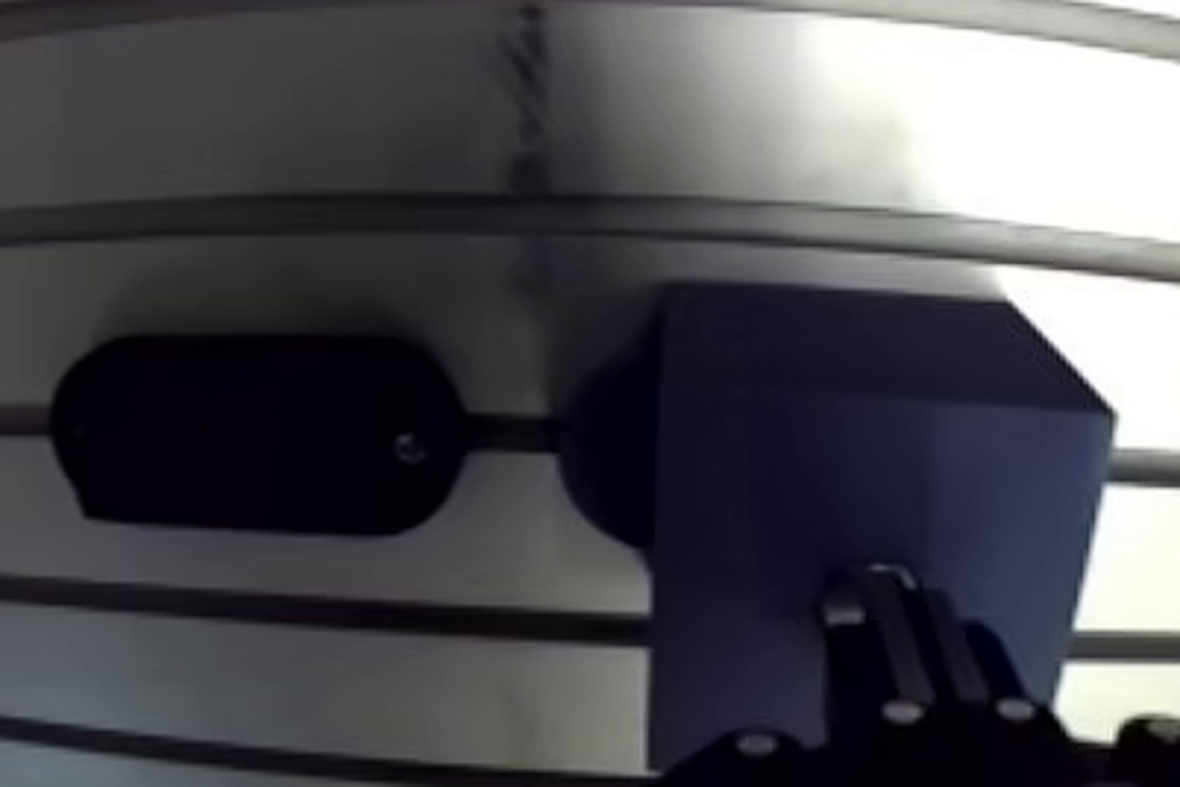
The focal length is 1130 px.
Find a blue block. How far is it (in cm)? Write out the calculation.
Pixel: (882, 424)
Endpoints: (653, 525), (1090, 539)
Size in pixels = sqrt((1090 - 653)^2 + (539 - 525)^2) = 437 px
True size: about 7.3 cm
Depth = focal length * true size / size in pixels = 1130 * 7.3 / 437 = 18.9 cm
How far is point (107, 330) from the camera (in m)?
0.237
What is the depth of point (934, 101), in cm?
21.7
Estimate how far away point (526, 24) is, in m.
0.210
